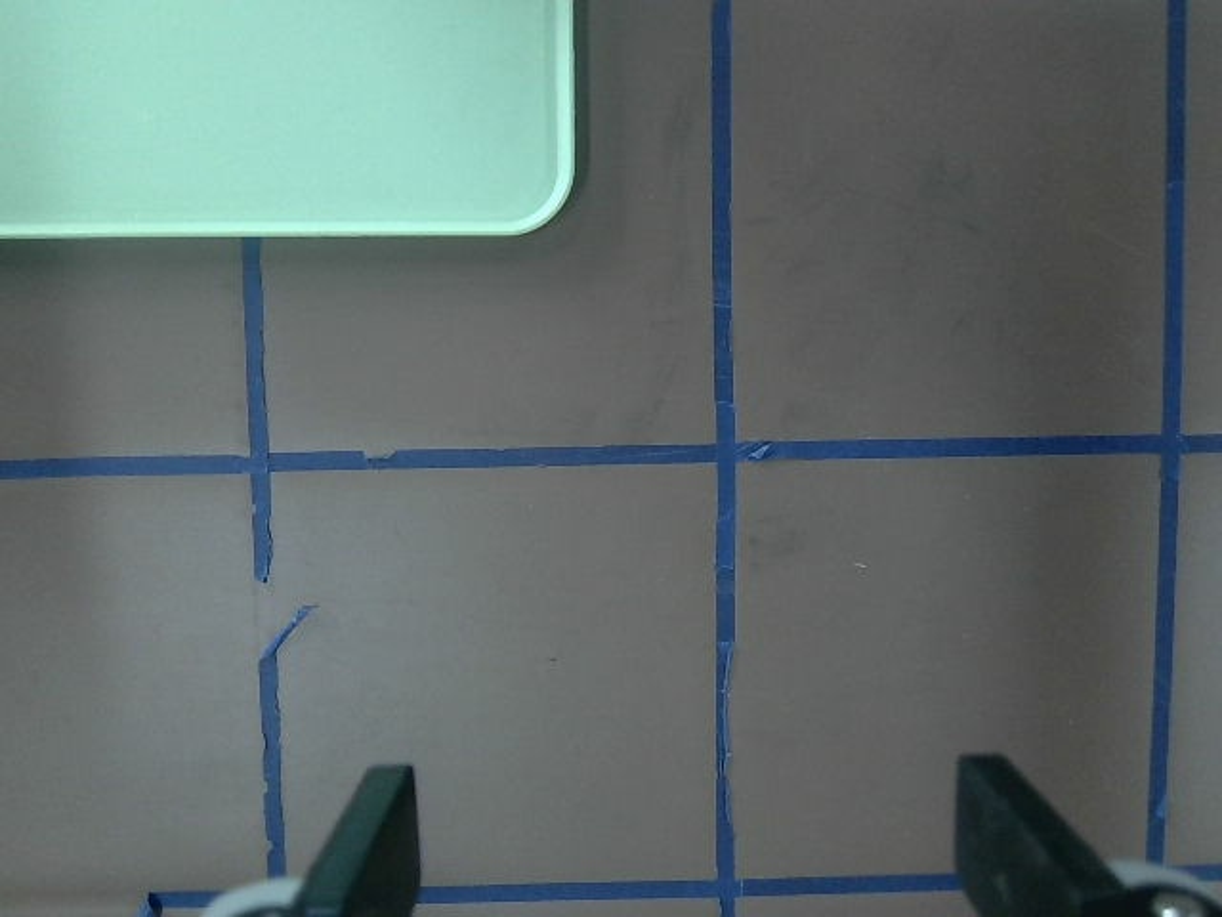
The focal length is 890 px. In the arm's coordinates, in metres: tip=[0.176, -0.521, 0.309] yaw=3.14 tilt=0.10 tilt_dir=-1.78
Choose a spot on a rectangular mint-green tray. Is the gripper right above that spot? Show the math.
Rectangular mint-green tray: pixel (159, 115)
Spot straight below the gripper: (632, 567)
Error right in the picture ≈ -0.232 m
Error up in the picture ≈ 0.235 m
Picture right, in the arm's axes = (cos(yaw), sin(yaw)) = (cos(3.14), sin(3.14)) = (-1.000, 0.002)
Picture up, in the arm's axes = (-sin(yaw), cos(yaw)) = (-0.002, -1.000)
Move = error right * picture right + error up * picture up = -0.232 * (-1.000, 0.002) + 0.235 * (-0.002, -1.000) = (0.232, -0.235) m
New position = tip + move = (0.176, -0.521) + (0.232, -0.235) = (0.408, -0.756) m
Length of the move = sqrt(0.232^2 + (-0.235)^2) = 0.330 m
Lined up (within 0.02 m)? 0.330 >= 0.02, so no
